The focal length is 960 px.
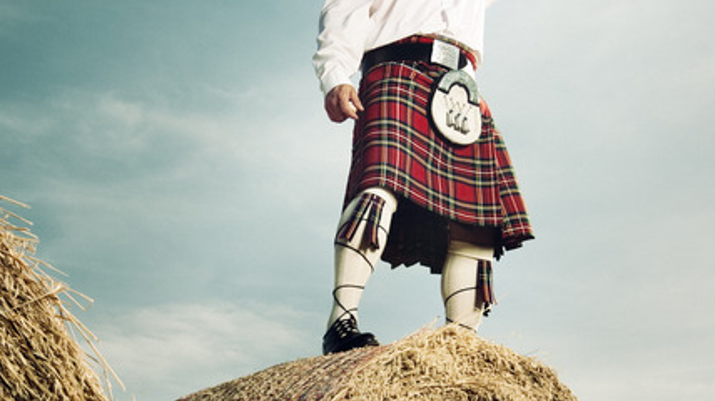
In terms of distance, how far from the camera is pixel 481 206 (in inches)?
137

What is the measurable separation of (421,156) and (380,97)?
0.25 meters

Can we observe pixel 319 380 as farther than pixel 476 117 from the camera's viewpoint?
No

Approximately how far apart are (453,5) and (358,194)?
0.89 m

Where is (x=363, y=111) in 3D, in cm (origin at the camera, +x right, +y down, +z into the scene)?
(2, -32, 339)

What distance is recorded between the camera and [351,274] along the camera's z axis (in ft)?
10.2

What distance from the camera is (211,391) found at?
288cm

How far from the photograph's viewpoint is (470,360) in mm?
2581

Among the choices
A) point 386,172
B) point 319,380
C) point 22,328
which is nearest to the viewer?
point 22,328

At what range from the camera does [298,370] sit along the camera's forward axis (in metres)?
2.58

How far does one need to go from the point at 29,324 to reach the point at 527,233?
2.13 meters

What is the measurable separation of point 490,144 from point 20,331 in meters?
2.18

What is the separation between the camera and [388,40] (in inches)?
137

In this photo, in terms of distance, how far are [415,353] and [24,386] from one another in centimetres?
98

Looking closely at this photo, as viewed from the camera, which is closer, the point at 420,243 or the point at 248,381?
the point at 248,381

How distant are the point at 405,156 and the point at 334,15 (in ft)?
1.98

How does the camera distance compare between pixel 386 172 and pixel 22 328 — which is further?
pixel 386 172

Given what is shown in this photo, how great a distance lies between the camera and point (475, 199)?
348cm

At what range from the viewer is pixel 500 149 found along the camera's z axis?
12.1 ft

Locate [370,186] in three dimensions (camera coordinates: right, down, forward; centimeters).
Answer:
(4, -5, 320)

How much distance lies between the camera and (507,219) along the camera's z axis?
3.55m

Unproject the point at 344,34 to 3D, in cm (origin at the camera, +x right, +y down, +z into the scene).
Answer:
(-4, -59, 341)

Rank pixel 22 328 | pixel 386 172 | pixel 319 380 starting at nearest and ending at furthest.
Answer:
pixel 22 328 → pixel 319 380 → pixel 386 172
